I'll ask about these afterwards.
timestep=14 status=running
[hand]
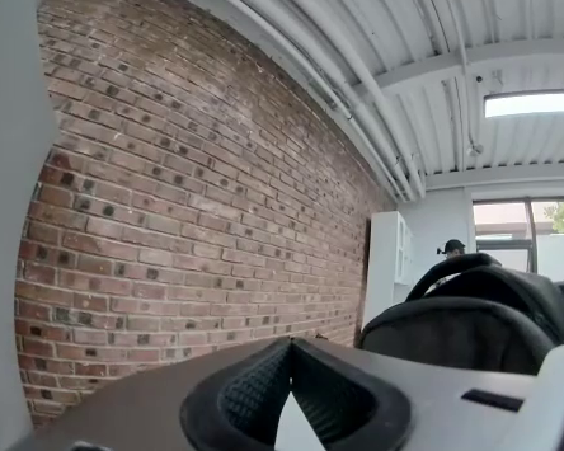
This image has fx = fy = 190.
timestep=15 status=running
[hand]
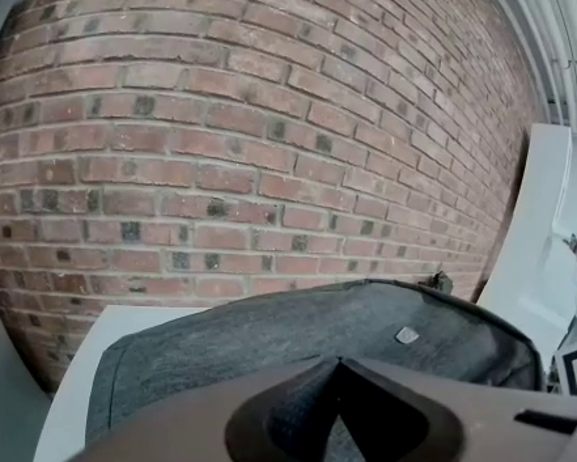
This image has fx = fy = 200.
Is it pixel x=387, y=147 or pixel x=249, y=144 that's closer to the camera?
pixel x=249, y=144
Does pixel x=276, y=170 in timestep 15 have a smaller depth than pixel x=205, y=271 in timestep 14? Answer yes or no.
yes
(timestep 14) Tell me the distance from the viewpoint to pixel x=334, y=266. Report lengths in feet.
around 4.5 feet
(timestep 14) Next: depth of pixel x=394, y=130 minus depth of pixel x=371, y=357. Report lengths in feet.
around 4.5 feet
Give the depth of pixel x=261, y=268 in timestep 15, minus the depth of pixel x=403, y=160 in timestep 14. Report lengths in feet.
-4.9 feet
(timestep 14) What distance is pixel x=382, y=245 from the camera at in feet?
around 5.4 feet
